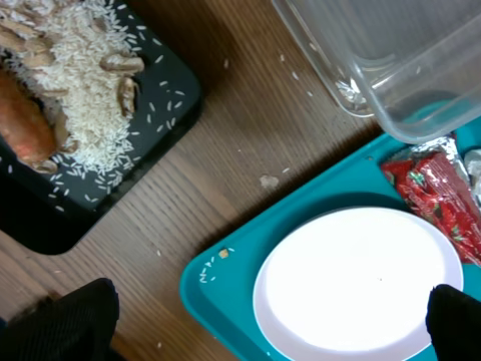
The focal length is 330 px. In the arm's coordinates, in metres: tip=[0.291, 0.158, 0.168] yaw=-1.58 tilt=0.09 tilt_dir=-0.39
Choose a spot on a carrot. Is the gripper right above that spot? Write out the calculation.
Carrot: pixel (13, 110)
Spot straight below the gripper: (265, 143)
Gap right in the image ≈ -0.168 m
Gap up in the image ≈ 0.031 m
Image right, in the arm's axes = (cos(yaw), sin(yaw)) = (cos(-1.58), sin(-1.58)) = (-0.009, -1.000)
Image up, in the arm's axes = (-sin(yaw), cos(yaw)) = (1.000, -0.009)
Move = gap right × image right + gap up × image up = -0.168 × (-0.009, -1.000) + 0.031 × (1.000, -0.009) = (0.033, 0.168) m
Target = tip + move = (0.291, 0.158) + (0.033, 0.168) = (0.324, 0.326) m
Distance to move = √(0.033² + 0.168²) = 0.171 m
Lined up (within 0.02 m)? 0.171 ≥ 0.02, so no
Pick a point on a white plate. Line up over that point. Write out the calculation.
White plate: pixel (349, 276)
Spot straight below the gripper: (265, 143)
Gap right in the image ≈ 0.077 m
Gap up in the image ≈ -0.122 m
Image right, in the arm's axes = (cos(yaw), sin(yaw)) = (cos(-1.58), sin(-1.58)) = (-0.009, -1.000)
Image up, in the arm's axes = (-sin(yaw), cos(yaw)) = (1.000, -0.009)
Move = gap right × image right + gap up × image up = 0.077 × (-0.009, -1.000) + (-0.122) × (1.000, -0.009) = (-0.123, -0.076) m
Target = tip + move = (0.291, 0.158) + (-0.123, -0.076) = (0.168, 0.082) m
Distance to move = √((-0.123)² + (-0.076)²) = 0.145 m
Lined up before moving (within 0.02 m)? 0.145 ≥ 0.02, so no
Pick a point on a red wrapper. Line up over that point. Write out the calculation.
Red wrapper: pixel (427, 182)
Spot straight below the gripper: (265, 143)
Gap right in the image ≈ 0.120 m
Gap up in the image ≈ -0.021 m
Image right, in the arm's axes = (cos(yaw), sin(yaw)) = (cos(-1.58), sin(-1.58)) = (-0.009, -1.000)
Image up, in the arm's axes = (-sin(yaw), cos(yaw)) = (1.000, -0.009)
Move = gap right × image right + gap up × image up = 0.120 × (-0.009, -1.000) + (-0.021) × (1.000, -0.009) = (-0.022, -0.120) m
Target = tip + move = (0.291, 0.158) + (-0.022, -0.120) = (0.269, 0.038) m
Distance to move = √((-0.022)² + (-0.120)²) = 0.122 m
Lined up before moving (within 0.02 m)? 0.122 ≥ 0.02, so no
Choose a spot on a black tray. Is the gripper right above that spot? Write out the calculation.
Black tray: pixel (4, 195)
Spot straight below the gripper: (265, 143)
Gap right in the image ≈ -0.207 m
Gap up in the image ≈ -0.038 m
Image right, in the arm's axes = (cos(yaw), sin(yaw)) = (cos(-1.58), sin(-1.58)) = (-0.009, -1.000)
Image up, in the arm's axes = (-sin(yaw), cos(yaw)) = (1.000, -0.009)
Move = gap right × image right + gap up × image up = -0.207 × (-0.009, -1.000) + (-0.038) × (1.000, -0.009) = (-0.036, 0.207) m
Target = tip + move = (0.291, 0.158) + (-0.036, 0.207) = (0.255, 0.365) m
Distance to move = √((-0.036)² + 0.207²) = 0.210 m
Lined up (within 0.02 m)? 0.210 ≥ 0.02, so no
